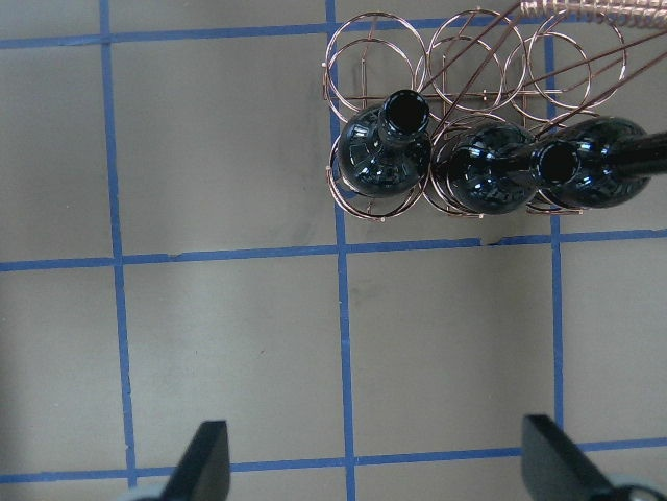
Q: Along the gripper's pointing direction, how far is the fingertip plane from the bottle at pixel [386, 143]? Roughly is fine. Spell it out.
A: sixteen centimetres
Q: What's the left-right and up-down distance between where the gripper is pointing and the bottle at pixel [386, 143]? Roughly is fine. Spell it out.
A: two centimetres right; eleven centimetres up
